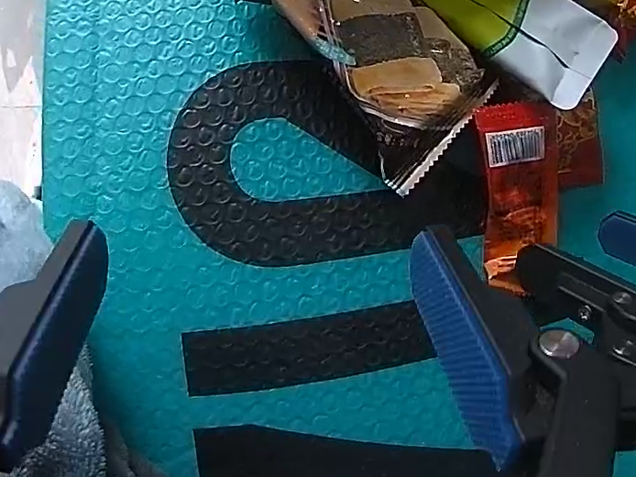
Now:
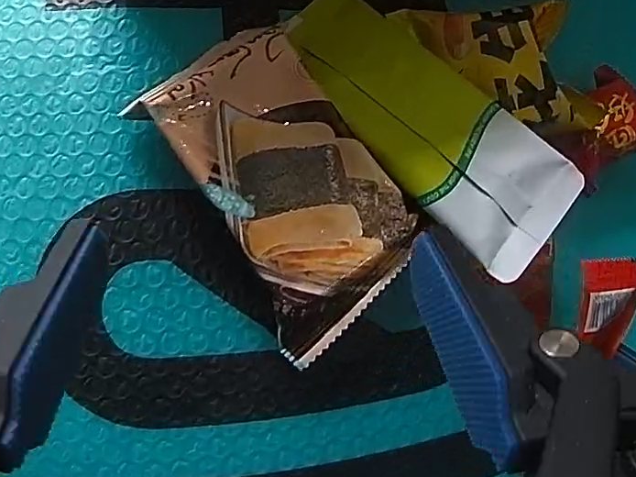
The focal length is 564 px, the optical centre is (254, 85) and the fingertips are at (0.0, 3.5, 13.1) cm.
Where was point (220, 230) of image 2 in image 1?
[328, 82]
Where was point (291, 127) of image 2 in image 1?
out of view
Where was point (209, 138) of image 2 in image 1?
[314, 8]
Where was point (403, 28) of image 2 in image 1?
out of view
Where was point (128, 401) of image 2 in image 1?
[257, 242]
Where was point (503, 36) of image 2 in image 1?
out of view
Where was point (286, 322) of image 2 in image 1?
[387, 153]
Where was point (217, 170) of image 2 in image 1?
[323, 30]
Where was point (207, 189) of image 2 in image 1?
[317, 43]
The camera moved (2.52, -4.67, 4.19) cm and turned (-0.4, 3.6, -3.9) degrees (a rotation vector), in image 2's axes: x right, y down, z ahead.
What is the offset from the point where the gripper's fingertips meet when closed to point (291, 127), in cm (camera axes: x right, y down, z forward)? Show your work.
Same point in image 1: out of view, so can't triangulate
Depth by eye ≈ 18.2 cm
Right of the camera = (x - centre x) × depth / focal length = (291 - 254) × 18.2 / 564 = 1.2 cm
Down from the camera = (y - centre y) × depth / focal length = (127 - 85) × 18.2 / 564 = 1.4 cm
Offset = (right, down, depth) - fingertips = (1.2, 1.4, 18.2) - (0.0, 3.5, 13.1) = (1.2, -2.1, 5.1) cm
Would closing now pinch that exact spot? no
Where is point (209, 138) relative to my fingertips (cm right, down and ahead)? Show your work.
Same point in image 1: (314, 8)
Lens distortion: small
Corrected for the turn = (314, 8) rotated by (0.4, -3.6, 3.9) degrees = (284, 7)
Disparity in y = 7 - 138 = -131 px
Pixels from centre = 7 - 85 = -78 px
Depth = (focal length × move down - pixels from centre × move ahead) / disparity = (564 × (-4.67) - (-78) × 4.19) / (-131) = (-2633.88 - (-326.82)) / (-131) = -2307.06 / (-131) = 17.6 cm
Right of the camera = (x - centre x) × depth / focal length = (209 - 254) × 17.6 / 564 = -1.4 cm
Down from the camera = (y - centre y) × depth / focal length = (138 - 85) × 17.6 / 564 = 1.7 cm
Offset = (right, down, depth) - fingertips = (-1.4, 1.7, 17.6) - (0.0, 3.5, 13.1) = (-1.4, -1.8, 4.5) cm
Would closing now pinch that exact spot? no
